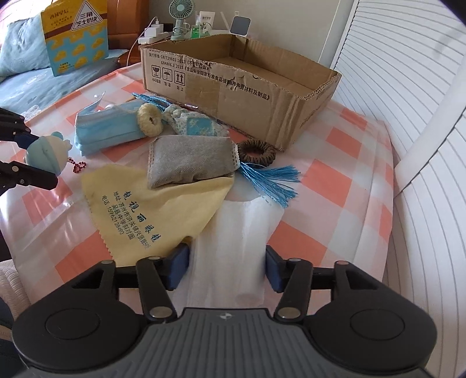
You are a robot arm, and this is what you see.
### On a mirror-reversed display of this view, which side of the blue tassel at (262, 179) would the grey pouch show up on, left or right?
Right

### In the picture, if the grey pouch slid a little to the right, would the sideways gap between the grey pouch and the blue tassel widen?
No

